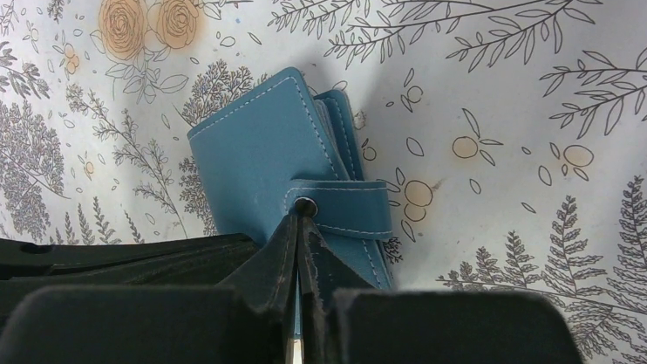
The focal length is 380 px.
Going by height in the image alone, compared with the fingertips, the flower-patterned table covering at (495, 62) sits higher.
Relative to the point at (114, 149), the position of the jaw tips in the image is lower.
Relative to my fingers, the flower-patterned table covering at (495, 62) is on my right.
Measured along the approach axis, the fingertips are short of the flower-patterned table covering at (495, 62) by 0.030 meters.
